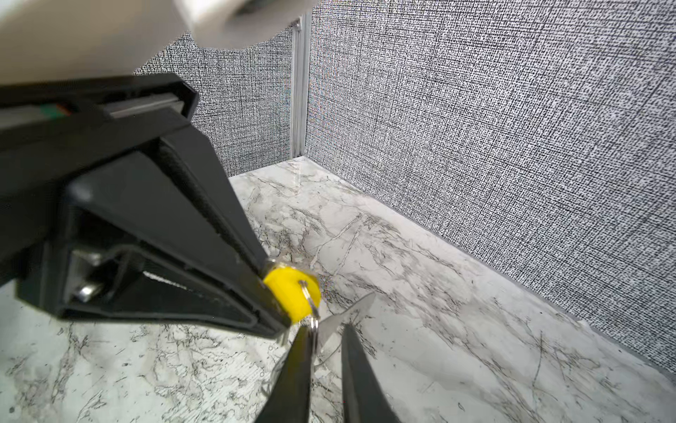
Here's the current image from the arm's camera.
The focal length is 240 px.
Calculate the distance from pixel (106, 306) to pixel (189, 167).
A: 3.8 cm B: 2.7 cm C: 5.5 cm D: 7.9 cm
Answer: C: 5.5 cm
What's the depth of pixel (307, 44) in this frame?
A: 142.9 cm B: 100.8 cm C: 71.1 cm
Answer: C: 71.1 cm
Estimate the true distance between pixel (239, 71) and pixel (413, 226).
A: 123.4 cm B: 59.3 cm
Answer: B: 59.3 cm
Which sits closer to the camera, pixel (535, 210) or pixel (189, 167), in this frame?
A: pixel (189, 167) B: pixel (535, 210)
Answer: A: pixel (189, 167)
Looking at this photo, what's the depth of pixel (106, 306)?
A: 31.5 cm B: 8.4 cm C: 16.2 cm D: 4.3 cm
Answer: B: 8.4 cm
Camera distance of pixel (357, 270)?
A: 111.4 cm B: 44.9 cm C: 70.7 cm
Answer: B: 44.9 cm
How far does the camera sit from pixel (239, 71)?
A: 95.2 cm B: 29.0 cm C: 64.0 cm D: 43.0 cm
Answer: C: 64.0 cm
